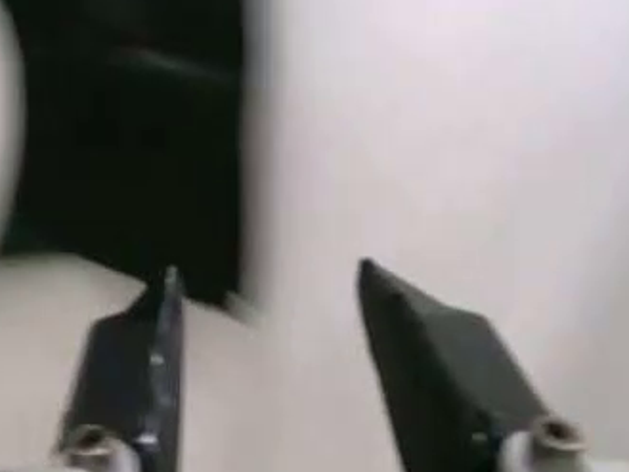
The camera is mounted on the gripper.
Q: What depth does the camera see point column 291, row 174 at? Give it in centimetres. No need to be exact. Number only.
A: 44
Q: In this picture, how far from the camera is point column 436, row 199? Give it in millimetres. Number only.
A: 451
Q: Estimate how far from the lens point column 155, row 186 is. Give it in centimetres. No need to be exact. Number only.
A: 39
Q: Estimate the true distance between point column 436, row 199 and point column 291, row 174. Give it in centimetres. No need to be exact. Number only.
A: 10
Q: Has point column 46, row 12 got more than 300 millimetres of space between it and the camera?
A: yes
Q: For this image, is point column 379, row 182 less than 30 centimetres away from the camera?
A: no
